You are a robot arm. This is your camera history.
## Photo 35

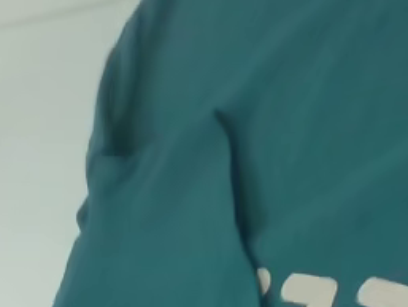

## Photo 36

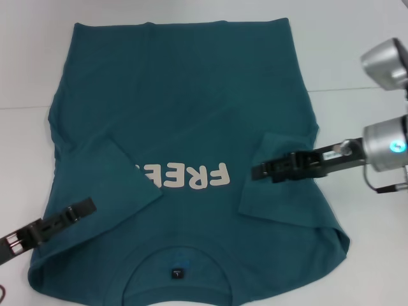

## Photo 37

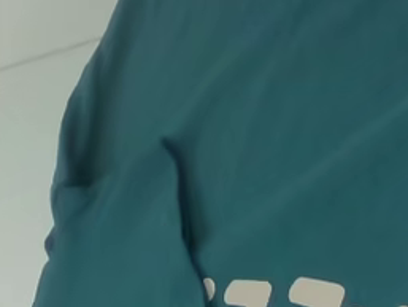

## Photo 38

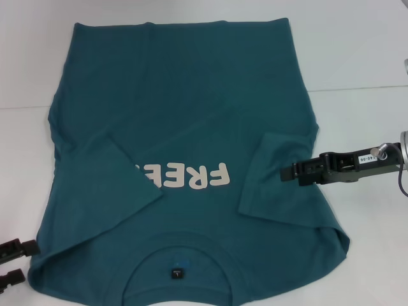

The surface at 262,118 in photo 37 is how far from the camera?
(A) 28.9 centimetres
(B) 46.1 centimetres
(B)
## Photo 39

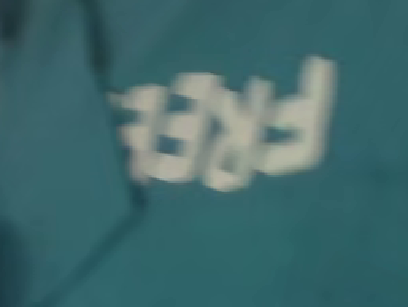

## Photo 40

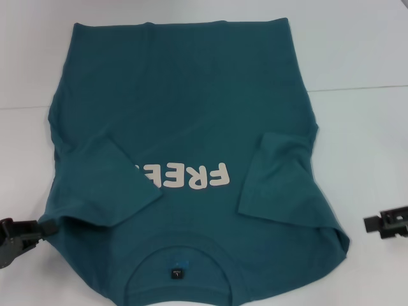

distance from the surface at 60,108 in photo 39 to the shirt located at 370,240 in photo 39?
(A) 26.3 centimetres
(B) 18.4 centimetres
(A)
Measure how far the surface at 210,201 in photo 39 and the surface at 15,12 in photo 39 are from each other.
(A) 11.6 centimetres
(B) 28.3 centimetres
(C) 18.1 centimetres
(B)
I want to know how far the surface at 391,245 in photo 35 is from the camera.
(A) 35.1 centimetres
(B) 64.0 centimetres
(A)
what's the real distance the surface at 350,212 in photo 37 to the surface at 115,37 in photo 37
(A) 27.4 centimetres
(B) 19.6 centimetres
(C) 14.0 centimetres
(A)
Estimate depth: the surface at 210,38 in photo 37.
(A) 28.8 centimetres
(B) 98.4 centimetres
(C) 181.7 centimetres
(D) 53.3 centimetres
(D)
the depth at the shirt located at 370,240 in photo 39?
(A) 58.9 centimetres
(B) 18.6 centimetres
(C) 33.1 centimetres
(C)
